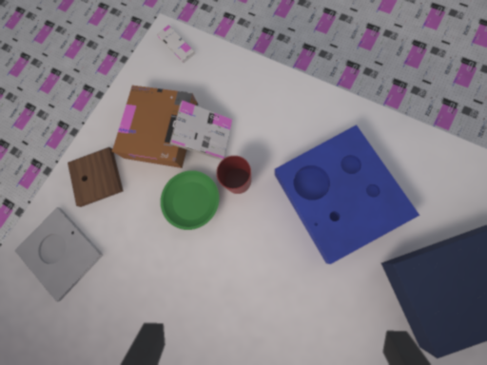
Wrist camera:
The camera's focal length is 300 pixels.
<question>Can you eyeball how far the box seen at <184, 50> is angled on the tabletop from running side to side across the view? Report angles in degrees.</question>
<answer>49</answer>
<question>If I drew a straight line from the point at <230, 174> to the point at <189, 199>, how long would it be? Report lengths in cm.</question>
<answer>7.4</answer>
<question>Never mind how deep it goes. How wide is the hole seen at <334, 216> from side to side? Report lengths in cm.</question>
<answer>1.4</answer>
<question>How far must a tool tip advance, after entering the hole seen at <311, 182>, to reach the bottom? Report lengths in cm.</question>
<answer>1.7</answer>
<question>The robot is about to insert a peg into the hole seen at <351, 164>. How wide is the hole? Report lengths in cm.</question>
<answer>2.8</answer>
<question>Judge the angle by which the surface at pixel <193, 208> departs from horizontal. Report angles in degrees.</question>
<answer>0</answer>
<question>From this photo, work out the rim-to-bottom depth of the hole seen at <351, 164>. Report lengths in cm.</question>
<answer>0.9</answer>
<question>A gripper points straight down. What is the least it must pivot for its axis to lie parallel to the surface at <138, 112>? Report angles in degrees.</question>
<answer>90</answer>
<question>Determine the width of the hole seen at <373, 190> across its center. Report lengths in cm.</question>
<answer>1.8</answer>
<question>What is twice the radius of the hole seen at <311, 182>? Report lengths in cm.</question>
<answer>5.0</answer>
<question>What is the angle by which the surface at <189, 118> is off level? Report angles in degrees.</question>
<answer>32</answer>
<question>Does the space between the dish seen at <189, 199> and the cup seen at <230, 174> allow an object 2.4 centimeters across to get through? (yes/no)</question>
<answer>no</answer>
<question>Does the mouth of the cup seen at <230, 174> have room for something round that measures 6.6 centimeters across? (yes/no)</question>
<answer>no</answer>
